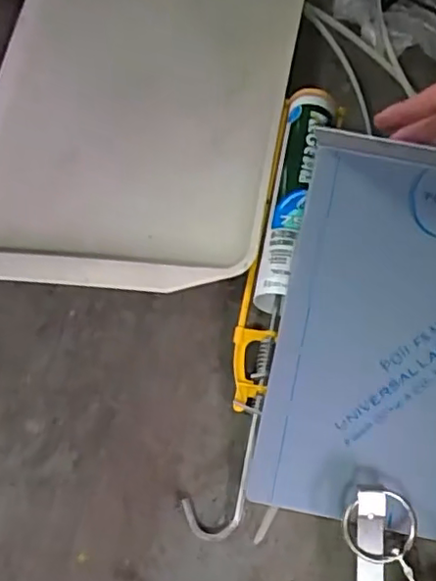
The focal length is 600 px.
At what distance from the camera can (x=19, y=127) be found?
0.671 m

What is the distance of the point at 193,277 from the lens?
0.535 metres

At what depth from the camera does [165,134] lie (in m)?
0.651

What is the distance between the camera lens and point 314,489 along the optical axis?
0.461 m

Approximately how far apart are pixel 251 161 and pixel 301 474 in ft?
1.013

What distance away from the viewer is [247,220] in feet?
1.839

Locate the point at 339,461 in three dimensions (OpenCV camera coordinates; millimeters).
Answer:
(97, 137, 464)

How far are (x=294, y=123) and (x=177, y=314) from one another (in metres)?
0.211

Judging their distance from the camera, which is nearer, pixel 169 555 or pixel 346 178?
pixel 169 555

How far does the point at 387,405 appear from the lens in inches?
18.47

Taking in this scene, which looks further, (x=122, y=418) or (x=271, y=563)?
(x=122, y=418)

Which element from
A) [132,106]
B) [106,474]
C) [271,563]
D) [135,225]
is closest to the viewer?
[271,563]

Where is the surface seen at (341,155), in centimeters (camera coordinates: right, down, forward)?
(10.5, -11.2, 52.0)

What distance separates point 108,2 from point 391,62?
1.047ft

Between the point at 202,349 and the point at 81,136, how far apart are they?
26.8 cm

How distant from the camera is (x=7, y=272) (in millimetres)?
569

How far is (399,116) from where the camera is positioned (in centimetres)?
44.3

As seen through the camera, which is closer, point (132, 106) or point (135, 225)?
point (135, 225)

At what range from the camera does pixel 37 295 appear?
58.8cm

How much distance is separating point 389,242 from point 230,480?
23.9cm

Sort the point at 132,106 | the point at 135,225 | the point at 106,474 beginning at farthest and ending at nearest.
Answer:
the point at 132,106 → the point at 135,225 → the point at 106,474

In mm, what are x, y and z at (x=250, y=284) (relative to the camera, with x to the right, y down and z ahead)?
(29, -4, 539)

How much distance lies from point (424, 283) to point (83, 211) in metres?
0.336
